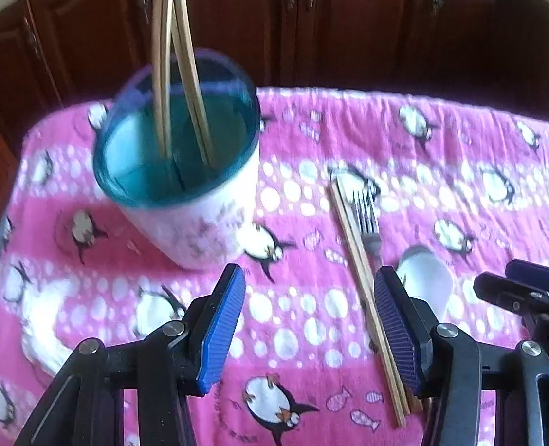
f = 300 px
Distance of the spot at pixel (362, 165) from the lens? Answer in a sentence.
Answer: The spot at pixel (362, 165) appears at a camera distance of 0.311 m.
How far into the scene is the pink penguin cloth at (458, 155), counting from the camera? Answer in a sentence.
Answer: Looking through the camera, the pink penguin cloth at (458, 155) is about 0.300 m away.
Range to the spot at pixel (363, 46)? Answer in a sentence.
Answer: The spot at pixel (363, 46) has a depth from the camera of 0.769 m.
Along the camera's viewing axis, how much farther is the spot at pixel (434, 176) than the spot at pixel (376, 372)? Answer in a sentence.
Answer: The difference in camera distance, the spot at pixel (434, 176) minus the spot at pixel (376, 372), is 0.103 m.
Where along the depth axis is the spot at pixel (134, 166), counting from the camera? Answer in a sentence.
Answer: From where the picture was taken, the spot at pixel (134, 166) is about 0.207 m away.
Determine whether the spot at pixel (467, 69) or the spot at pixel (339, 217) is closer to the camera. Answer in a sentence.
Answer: Between the spot at pixel (467, 69) and the spot at pixel (339, 217), the one that comes first in depth is the spot at pixel (339, 217).
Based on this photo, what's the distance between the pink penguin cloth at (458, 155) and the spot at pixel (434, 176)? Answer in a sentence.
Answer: The segment joining the pink penguin cloth at (458, 155) and the spot at pixel (434, 176) has a length of 0.043 m.
